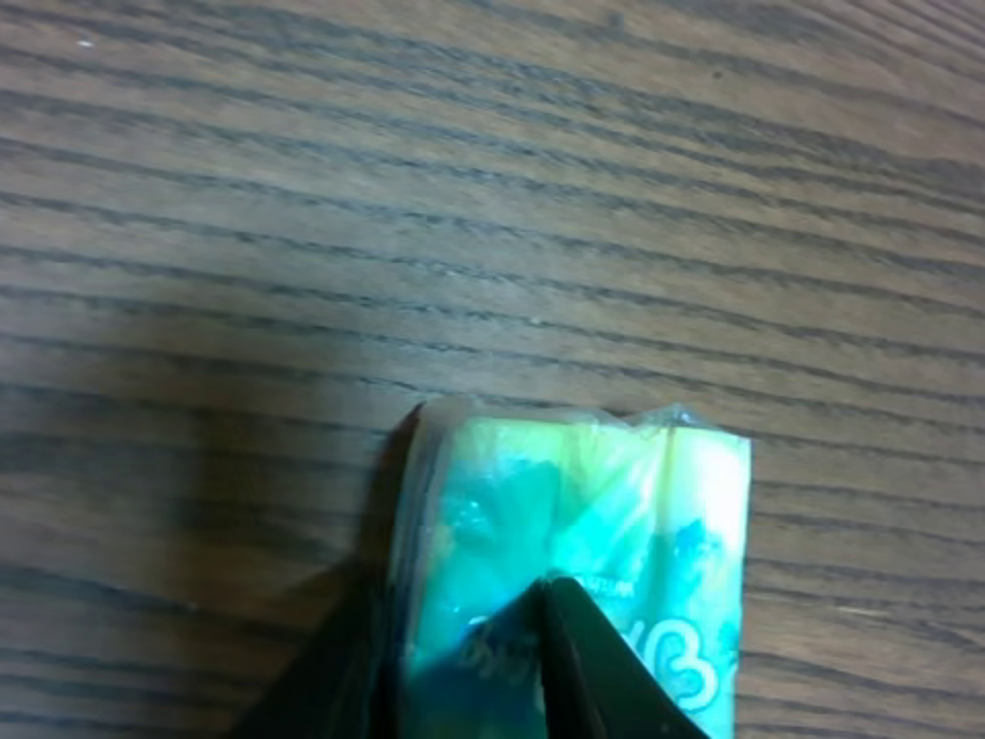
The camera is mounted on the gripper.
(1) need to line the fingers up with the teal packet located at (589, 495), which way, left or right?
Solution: Right.
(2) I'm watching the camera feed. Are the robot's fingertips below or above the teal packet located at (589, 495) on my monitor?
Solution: Below.
